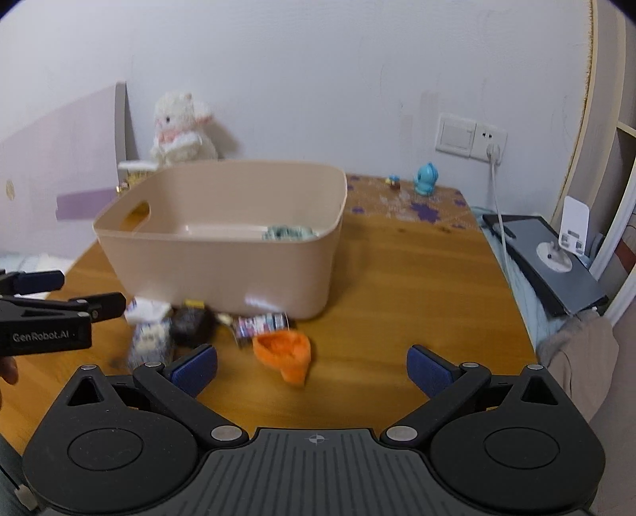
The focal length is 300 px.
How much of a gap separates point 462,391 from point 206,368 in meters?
0.098

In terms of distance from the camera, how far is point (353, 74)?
19.98 inches

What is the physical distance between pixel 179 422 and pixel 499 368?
0.324 meters

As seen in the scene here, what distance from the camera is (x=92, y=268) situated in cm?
39.6

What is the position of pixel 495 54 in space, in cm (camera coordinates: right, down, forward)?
(37.7, -47.7, 40.9)

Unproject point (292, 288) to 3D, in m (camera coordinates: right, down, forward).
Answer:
(-0.024, 0.009, 0.280)

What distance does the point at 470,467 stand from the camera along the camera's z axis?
4.3 centimetres

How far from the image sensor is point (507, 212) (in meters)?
0.650

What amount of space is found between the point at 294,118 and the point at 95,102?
21.91 inches

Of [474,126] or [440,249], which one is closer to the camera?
[440,249]

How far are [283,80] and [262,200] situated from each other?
32.5 centimetres

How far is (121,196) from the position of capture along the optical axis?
0.326m

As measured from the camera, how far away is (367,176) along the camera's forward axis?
650 millimetres

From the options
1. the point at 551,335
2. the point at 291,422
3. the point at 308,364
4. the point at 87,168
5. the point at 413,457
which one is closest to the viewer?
the point at 413,457

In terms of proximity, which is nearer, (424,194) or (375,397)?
(375,397)

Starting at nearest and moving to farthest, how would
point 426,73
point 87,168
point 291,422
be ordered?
point 291,422 < point 426,73 < point 87,168

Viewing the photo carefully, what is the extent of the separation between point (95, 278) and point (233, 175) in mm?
278

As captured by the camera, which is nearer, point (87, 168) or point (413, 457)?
point (413, 457)

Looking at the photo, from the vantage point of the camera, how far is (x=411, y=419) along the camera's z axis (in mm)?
63

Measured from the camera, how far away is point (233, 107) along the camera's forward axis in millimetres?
582

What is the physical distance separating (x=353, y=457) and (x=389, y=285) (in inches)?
13.25

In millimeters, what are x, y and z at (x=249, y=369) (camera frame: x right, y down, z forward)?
(-68, 90, 280)

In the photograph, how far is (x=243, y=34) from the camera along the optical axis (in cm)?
46.1
